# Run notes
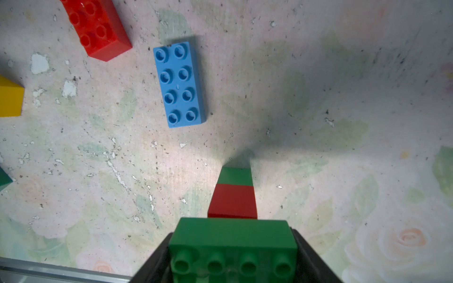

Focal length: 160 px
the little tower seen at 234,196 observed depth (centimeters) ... 12.4
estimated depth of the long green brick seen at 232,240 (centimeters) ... 7.7
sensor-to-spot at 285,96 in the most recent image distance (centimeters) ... 15.4
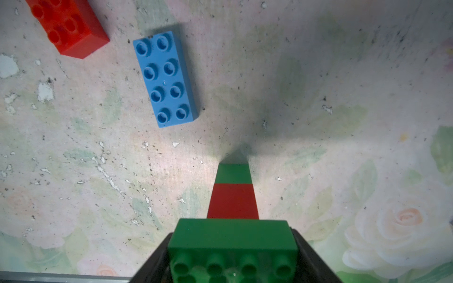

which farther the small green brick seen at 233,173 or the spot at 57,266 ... spot at 57,266
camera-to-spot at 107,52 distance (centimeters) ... 14.2
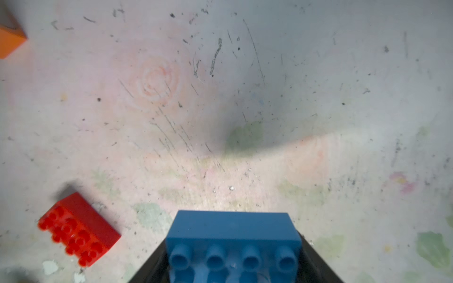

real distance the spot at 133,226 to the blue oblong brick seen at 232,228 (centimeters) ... 15.6
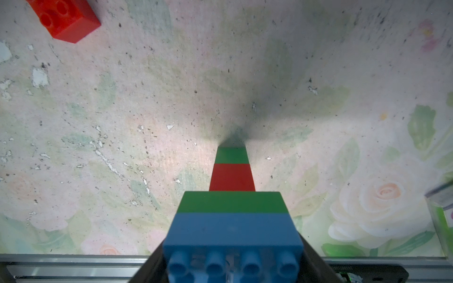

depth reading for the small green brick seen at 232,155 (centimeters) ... 15.8
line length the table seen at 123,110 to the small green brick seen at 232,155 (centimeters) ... 12.2
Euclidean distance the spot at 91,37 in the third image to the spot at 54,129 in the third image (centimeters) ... 9.4
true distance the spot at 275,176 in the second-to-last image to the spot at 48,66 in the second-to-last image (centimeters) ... 23.9
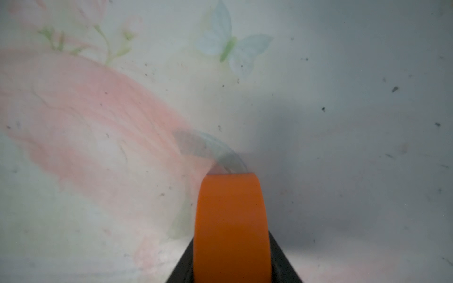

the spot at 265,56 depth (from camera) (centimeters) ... 11.2
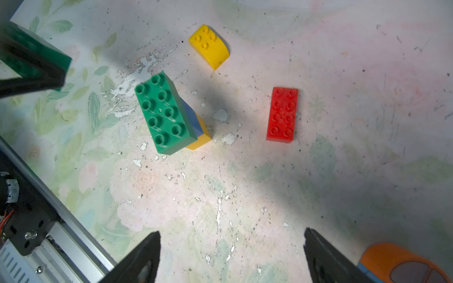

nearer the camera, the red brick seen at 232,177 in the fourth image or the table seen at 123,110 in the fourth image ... red brick
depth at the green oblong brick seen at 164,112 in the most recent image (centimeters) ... 13.4
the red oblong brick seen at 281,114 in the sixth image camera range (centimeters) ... 20.2
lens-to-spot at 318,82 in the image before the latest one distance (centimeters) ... 11.1
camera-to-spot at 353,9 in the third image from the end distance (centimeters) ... 13.6
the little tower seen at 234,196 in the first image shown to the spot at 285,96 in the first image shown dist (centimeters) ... 10.0
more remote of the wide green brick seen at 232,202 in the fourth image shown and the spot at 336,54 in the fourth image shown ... spot at 336,54 in the fourth image shown
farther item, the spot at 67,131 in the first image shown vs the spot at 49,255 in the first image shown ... spot at 49,255 in the first image shown
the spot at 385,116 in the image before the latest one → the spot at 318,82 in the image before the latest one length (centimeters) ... 5.2
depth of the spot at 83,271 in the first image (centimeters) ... 22.3
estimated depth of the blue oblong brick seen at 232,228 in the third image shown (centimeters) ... 7.3
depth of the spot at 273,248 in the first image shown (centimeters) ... 7.3
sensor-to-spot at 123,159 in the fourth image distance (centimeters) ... 18.4
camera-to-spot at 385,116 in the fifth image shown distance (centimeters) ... 11.0
